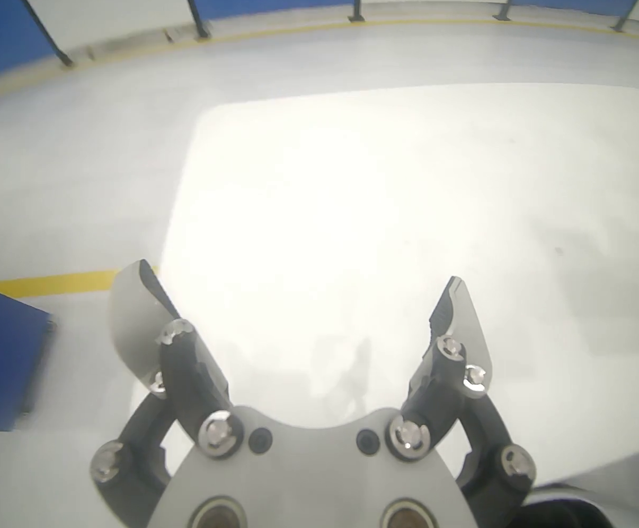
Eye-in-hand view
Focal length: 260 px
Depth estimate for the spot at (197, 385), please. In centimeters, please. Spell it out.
seven centimetres
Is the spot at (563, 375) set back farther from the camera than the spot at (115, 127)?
no
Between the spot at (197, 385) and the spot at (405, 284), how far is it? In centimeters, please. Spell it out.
twenty-five centimetres
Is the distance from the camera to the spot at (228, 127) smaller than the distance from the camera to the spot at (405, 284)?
no
